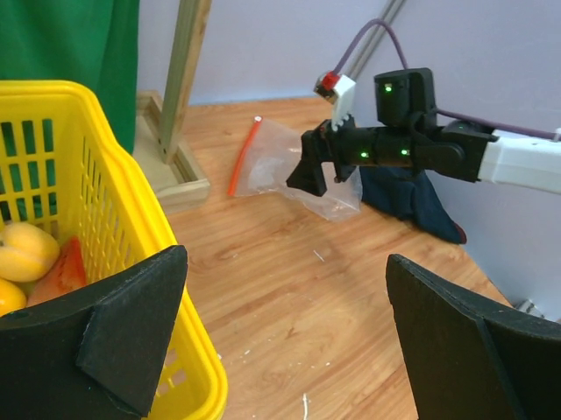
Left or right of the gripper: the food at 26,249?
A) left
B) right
A)
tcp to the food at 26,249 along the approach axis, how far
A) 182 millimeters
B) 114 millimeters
B)
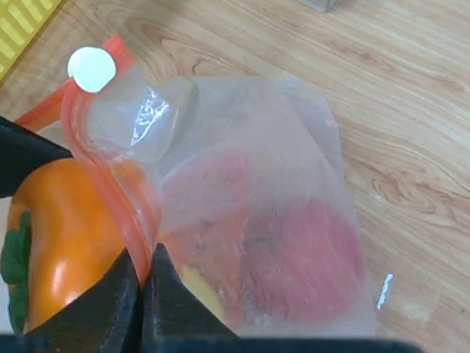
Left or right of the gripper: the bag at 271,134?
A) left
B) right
B)
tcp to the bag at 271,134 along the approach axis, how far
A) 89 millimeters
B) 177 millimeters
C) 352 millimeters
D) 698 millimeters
B)
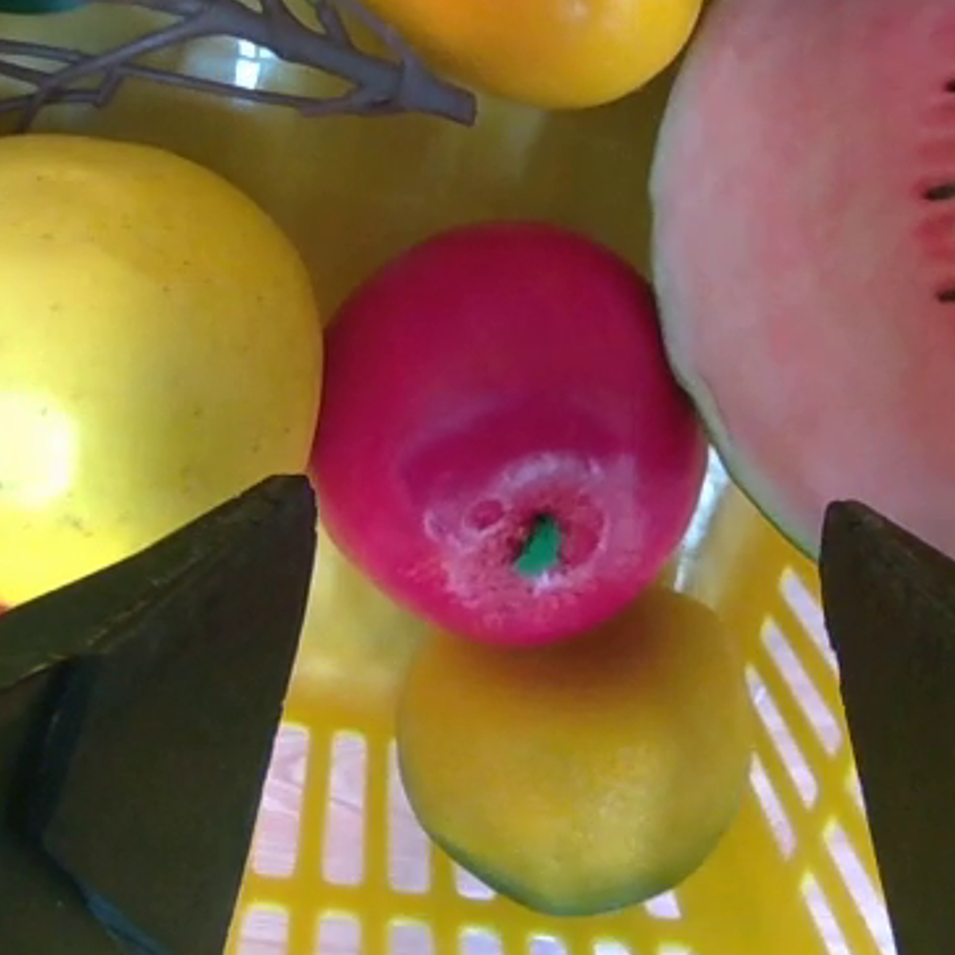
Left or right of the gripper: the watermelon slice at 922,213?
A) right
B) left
A)
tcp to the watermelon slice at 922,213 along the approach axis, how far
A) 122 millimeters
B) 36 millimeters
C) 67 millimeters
B)
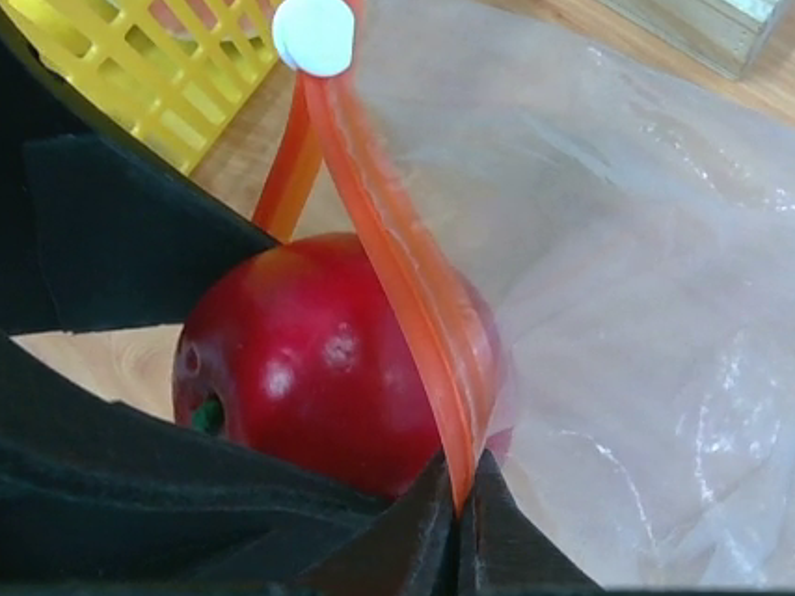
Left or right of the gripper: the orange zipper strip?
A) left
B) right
A)
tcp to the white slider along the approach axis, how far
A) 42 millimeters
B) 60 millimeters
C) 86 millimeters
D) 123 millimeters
B)
